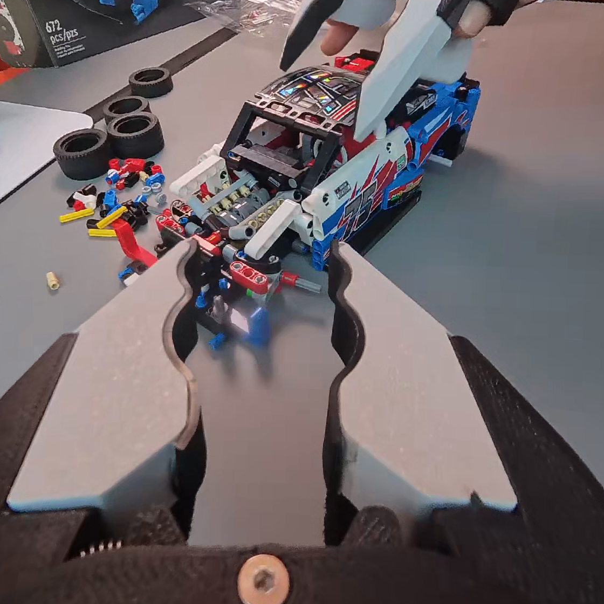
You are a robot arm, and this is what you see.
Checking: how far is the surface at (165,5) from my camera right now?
524 millimetres
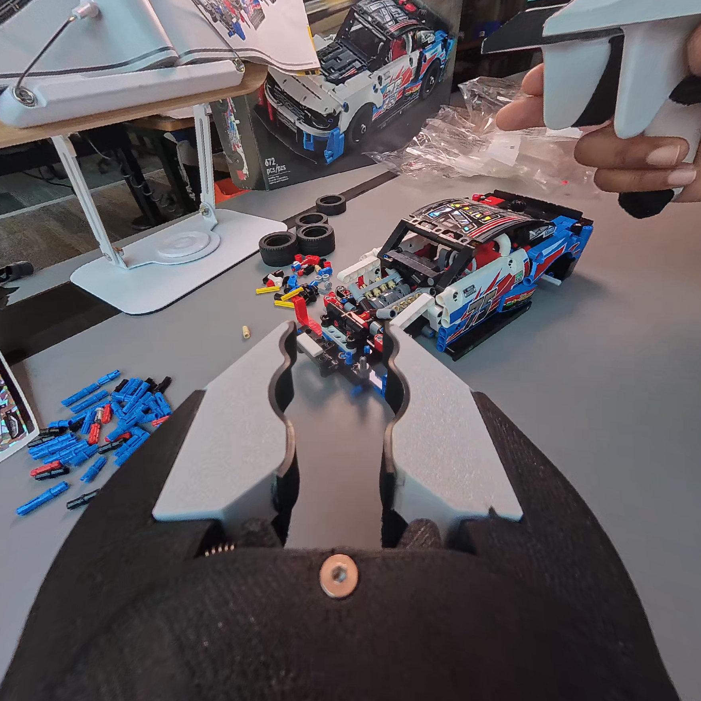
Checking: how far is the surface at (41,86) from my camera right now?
207 millimetres
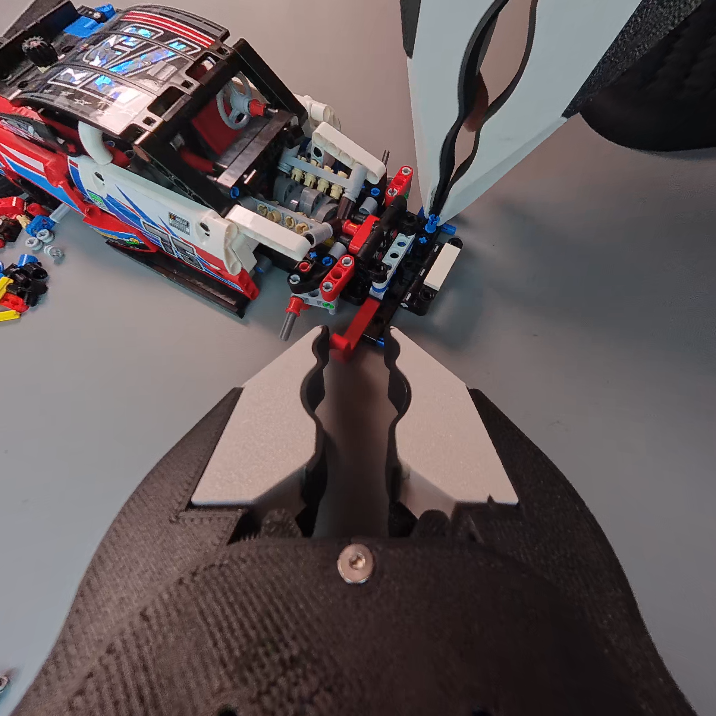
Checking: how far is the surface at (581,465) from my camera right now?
136 millimetres
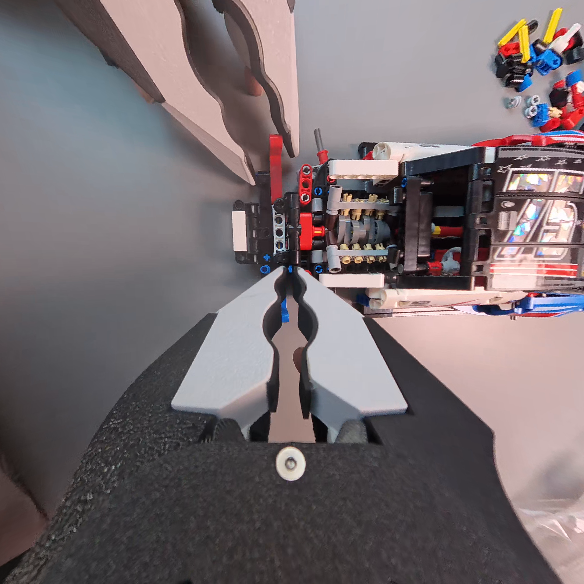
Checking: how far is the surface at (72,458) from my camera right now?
181 millimetres
